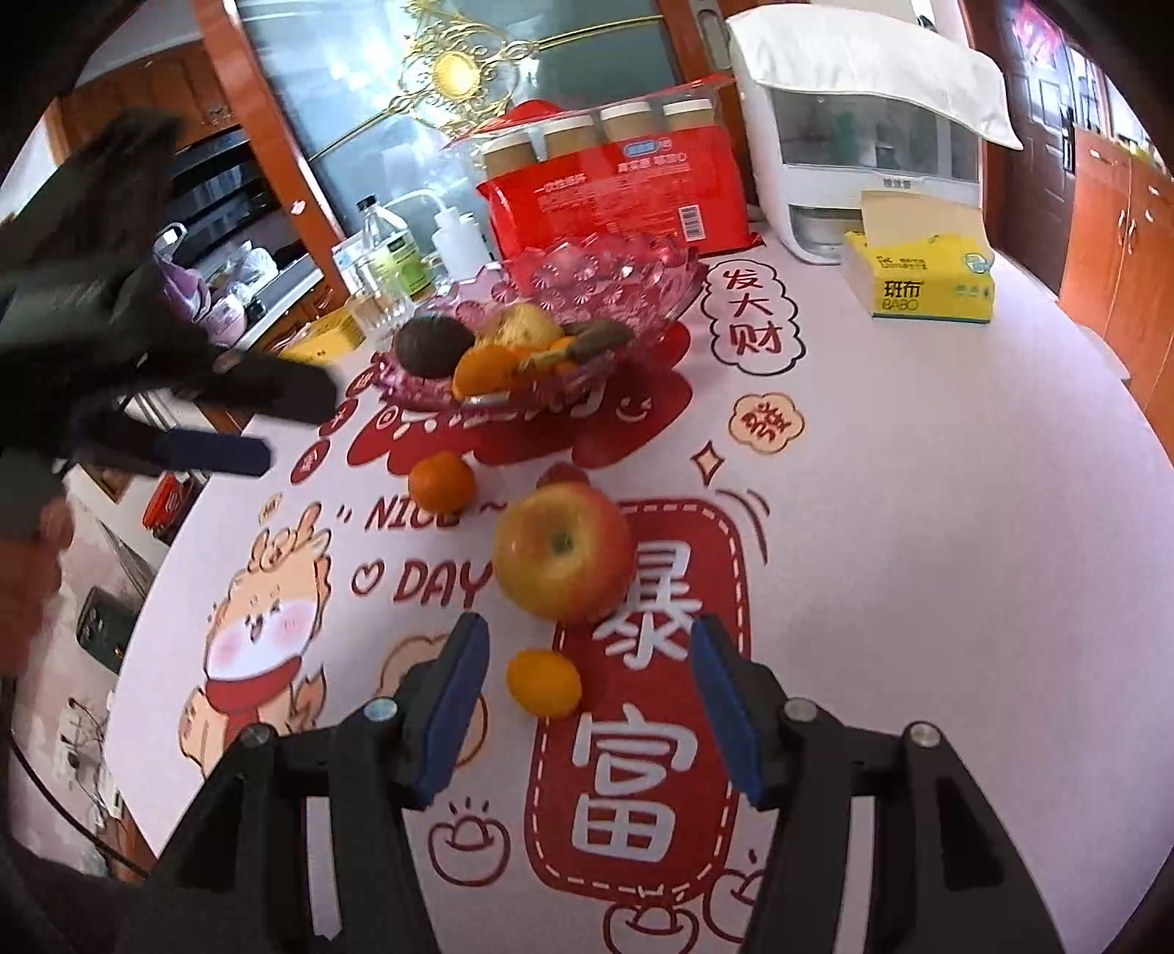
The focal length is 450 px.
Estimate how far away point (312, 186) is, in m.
0.507
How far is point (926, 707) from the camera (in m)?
0.141
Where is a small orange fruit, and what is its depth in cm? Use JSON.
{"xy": [544, 684], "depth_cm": 17.9}
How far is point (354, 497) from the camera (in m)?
0.344
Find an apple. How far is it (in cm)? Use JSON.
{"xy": [564, 548], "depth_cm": 19.2}
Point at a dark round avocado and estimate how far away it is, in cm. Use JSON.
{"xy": [430, 346], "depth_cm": 31.2}
